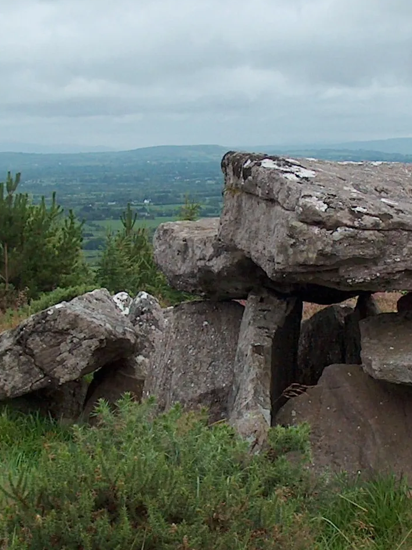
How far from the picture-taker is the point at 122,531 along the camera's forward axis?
4455 mm

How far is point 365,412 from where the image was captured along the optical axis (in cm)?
772

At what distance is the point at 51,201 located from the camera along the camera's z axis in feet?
81.9

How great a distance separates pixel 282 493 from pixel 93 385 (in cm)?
544

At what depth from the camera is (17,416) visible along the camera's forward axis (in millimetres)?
9895

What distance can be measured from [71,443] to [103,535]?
157 cm

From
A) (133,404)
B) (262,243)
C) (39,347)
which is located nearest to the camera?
(133,404)

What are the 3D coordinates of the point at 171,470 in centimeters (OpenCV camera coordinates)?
(-18, 102, 493)

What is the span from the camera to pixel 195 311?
9.51 metres

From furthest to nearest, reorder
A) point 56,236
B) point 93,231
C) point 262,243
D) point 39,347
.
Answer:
point 93,231 > point 56,236 > point 39,347 > point 262,243

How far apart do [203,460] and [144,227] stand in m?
28.4

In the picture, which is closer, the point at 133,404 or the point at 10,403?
the point at 133,404

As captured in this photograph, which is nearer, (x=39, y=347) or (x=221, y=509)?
(x=221, y=509)

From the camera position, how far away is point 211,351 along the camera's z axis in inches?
360

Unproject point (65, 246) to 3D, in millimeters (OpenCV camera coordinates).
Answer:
(-3136, -636, 21566)

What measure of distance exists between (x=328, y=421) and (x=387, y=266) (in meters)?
1.38

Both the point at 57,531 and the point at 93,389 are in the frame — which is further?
the point at 93,389

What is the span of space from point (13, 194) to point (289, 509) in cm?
1601

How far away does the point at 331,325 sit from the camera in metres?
9.84

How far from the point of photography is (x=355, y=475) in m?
7.21

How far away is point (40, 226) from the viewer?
20231mm

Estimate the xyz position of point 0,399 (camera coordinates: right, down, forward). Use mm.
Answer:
(-2105, 1283, 9925)

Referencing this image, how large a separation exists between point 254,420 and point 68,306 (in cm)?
292
